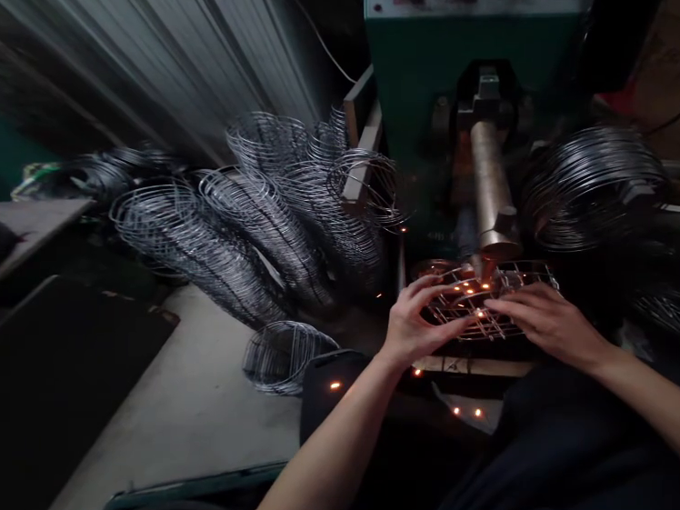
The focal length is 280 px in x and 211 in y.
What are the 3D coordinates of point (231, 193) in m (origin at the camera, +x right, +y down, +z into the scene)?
(-0.247, -0.194, 0.782)

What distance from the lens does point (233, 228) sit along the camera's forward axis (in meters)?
0.774

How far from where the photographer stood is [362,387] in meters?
0.332

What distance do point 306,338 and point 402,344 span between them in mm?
432

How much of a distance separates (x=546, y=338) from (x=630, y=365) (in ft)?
0.279

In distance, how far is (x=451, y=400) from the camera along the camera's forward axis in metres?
0.770

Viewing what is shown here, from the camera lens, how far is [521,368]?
665 millimetres

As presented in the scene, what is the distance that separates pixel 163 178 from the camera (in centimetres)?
146.3

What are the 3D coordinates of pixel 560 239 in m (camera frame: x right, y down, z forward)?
(0.398, -0.038, 0.437)

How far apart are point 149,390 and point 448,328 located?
1266 millimetres

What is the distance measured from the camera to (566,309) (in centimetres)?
24.5

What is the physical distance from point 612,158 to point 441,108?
0.902 ft

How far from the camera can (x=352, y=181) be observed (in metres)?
0.429

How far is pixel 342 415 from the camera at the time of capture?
0.322 m

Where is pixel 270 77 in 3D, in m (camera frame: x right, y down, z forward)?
(-0.232, -0.831, 1.117)

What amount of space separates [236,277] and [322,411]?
1.808 feet

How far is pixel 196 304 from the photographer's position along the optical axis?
138.0cm

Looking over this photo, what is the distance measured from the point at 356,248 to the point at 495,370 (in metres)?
0.585
